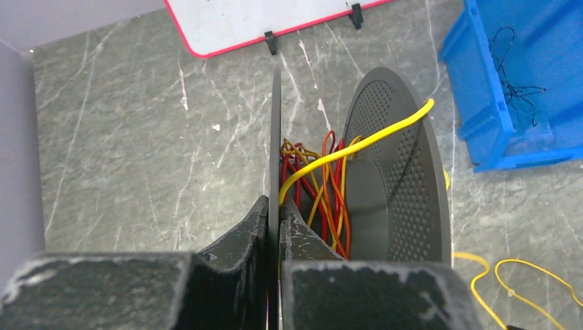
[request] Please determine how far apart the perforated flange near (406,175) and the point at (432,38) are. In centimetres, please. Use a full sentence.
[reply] As the crow flies, the perforated flange near (406,175) to the point at (432,38) is 45.2 centimetres.
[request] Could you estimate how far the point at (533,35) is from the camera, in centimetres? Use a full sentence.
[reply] The depth of the point at (533,35) is 46.1 centimetres.
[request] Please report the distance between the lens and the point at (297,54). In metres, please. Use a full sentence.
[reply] Seen from the camera, the point at (297,54) lies at a depth of 0.520 metres.
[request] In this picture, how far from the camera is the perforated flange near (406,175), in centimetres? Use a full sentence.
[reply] The depth of the perforated flange near (406,175) is 15.7 centimetres.
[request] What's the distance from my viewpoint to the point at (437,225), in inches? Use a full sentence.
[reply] The point at (437,225) appears at a camera distance of 5.0 inches.
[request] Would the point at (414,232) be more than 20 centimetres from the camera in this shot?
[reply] No
